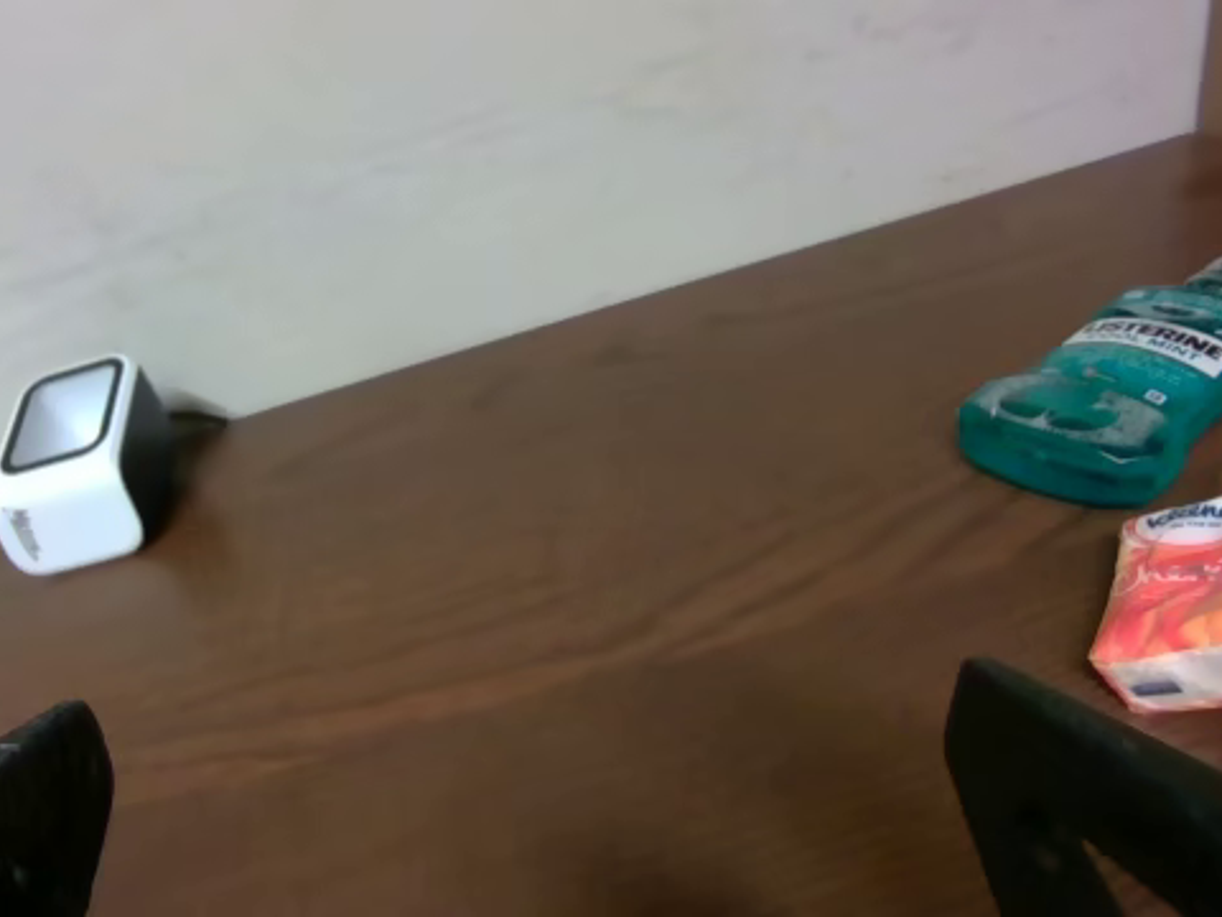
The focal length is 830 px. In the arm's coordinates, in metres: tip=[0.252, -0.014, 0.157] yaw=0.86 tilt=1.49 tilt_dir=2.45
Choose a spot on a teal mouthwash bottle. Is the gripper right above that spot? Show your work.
Teal mouthwash bottle: pixel (1118, 378)
Going straight down, the gripper lands: below the picture
Offset right in the picture ≈ 0.221 m
Offset up in the picture ≈ 0.237 m
Picture right, in the arm's axes = (cos(yaw), sin(yaw)) = (cos(0.86), sin(0.86)) = (0.652, 0.758)
Picture up, in the arm's axes = (-sin(yaw), cos(yaw)) = (-0.758, 0.652)
Move = offset right · picture right + offset up · picture up = 0.221 · (0.652, 0.758) + 0.237 · (-0.758, 0.652) = (-0.036, 0.322) m
Goal = tip + move = (0.252, -0.014) + (-0.036, 0.322) = (0.216, 0.308) m
Distance to move = √((-0.036)² + 0.322²) = 0.324 m
Lined up (within 0.02 m)? 0.324 ≥ 0.02, so no
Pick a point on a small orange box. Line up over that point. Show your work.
Small orange box: pixel (1220, 599)
Going straight down, the gripper lands: below the picture
Offset right in the picture ≈ 0.178 m
Offset up in the picture ≈ 0.119 m
Picture right, in the arm's axes = (cos(yaw), sin(yaw)) = (cos(0.86), sin(0.86)) = (0.652, 0.758)
Picture up, in the arm's axes = (-sin(yaw), cos(yaw)) = (-0.758, 0.652)
Move = offset right · picture right + offset up · picture up = 0.178 · (0.652, 0.758) + 0.119 · (-0.758, 0.652) = (0.026, 0.213) m
Goal = tip + move = (0.252, -0.014) + (0.026, 0.213) = (0.278, 0.199) m
Distance to move = √(0.026² + 0.213²) = 0.215 m
Lined up already (within 0.02 m)? 0.215 ≥ 0.02, so no
